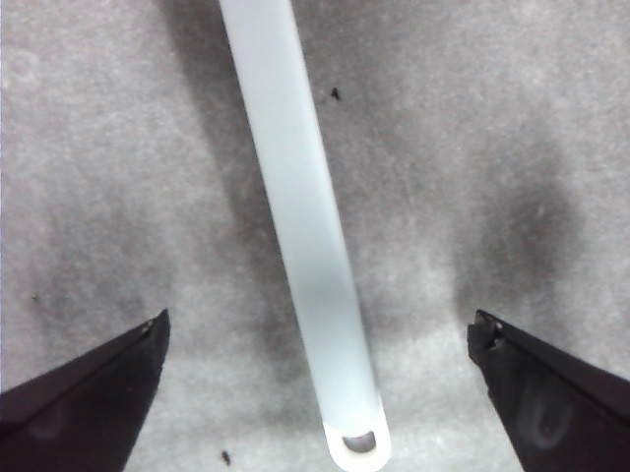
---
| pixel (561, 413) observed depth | 9.3 cm |
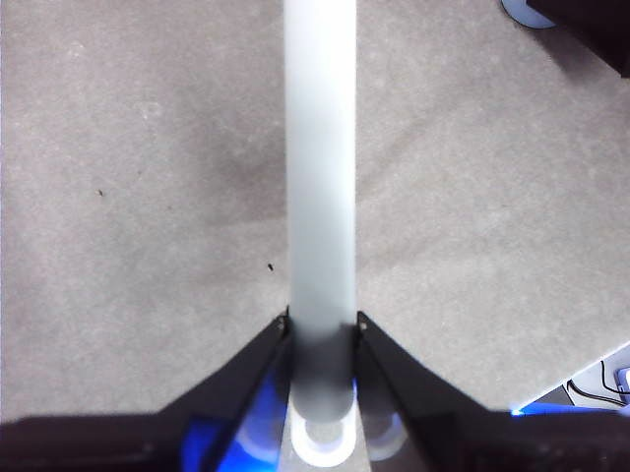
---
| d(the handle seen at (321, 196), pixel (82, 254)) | 23.8 cm |
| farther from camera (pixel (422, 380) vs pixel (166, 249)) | pixel (166, 249) |
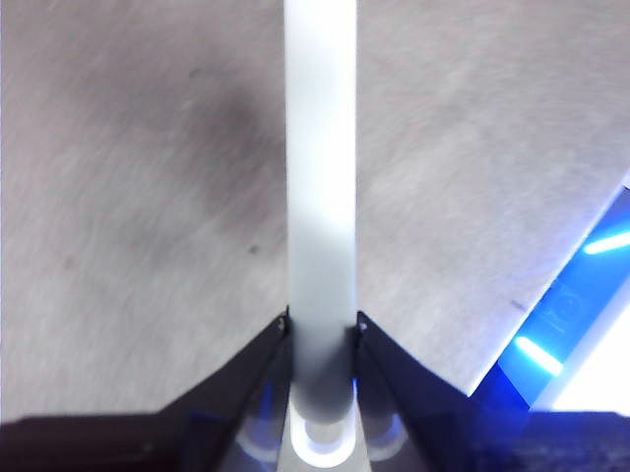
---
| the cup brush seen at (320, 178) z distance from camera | 10.8 cm |
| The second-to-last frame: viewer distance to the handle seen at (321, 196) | 10.9 cm |
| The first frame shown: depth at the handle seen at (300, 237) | 13.1 cm |
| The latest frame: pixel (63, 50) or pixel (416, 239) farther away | pixel (63, 50) |
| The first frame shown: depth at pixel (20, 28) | 14.6 cm |
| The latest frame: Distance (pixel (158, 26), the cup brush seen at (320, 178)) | 24.8 cm |
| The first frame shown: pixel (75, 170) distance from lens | 14.5 cm |
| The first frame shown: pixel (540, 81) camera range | 14.6 cm |
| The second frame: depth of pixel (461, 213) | 30.8 cm |
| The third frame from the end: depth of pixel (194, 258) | 14.5 cm |
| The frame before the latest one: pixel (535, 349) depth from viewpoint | 29.3 cm |
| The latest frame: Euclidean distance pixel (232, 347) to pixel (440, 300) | 12.8 cm |
